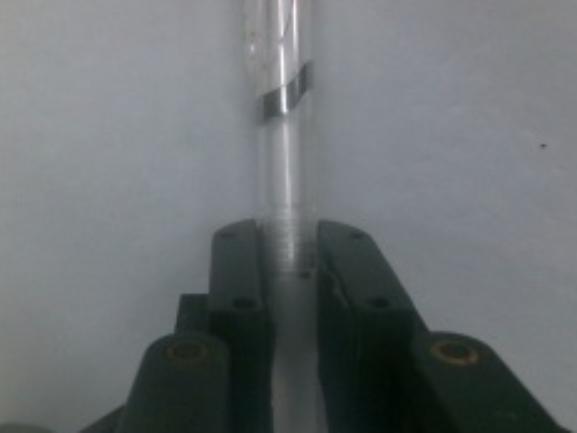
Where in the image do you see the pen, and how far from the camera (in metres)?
(284,167), 0.099 metres

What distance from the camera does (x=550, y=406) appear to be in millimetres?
115

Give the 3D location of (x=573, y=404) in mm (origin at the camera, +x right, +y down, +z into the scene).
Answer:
(58, 39, 115)

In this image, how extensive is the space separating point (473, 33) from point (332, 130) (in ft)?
0.120

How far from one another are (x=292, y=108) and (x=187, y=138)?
0.025 meters

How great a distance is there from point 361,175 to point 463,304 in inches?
1.34

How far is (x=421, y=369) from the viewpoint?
0.065 metres

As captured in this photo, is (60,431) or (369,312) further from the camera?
(60,431)

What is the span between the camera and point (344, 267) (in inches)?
3.24

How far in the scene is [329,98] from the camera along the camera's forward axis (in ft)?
0.377

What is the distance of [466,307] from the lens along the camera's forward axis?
0.115 m

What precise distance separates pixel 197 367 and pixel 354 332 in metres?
0.021

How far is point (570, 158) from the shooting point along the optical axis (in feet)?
0.388

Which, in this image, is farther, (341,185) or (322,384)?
(341,185)

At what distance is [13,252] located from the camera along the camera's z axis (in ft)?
0.365

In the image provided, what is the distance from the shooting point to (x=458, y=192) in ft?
0.382

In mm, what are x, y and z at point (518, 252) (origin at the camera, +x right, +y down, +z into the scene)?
(47, 8, 116)
